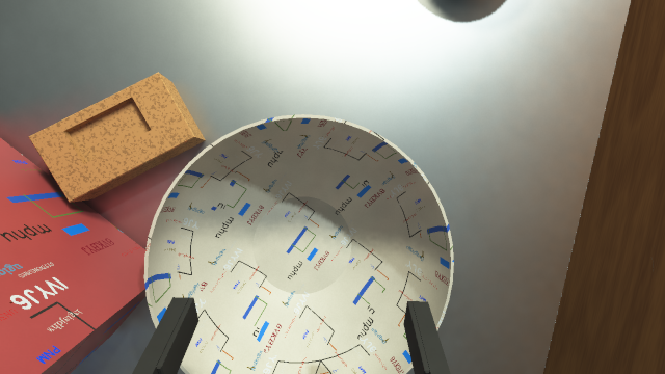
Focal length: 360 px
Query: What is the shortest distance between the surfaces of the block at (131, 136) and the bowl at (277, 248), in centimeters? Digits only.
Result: 2.5
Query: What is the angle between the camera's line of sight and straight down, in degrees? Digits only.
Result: 7
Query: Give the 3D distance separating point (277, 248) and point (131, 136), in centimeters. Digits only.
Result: 10.6
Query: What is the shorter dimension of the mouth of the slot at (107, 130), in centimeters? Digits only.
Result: 2.0
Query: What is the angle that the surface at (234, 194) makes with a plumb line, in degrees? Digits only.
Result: 48
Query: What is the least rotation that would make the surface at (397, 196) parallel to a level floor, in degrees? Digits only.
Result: 53
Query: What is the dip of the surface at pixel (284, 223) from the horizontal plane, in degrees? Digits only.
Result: 0
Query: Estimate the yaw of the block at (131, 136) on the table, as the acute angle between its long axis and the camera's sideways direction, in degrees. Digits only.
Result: 28
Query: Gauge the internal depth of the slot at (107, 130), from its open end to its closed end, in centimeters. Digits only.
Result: 0.4
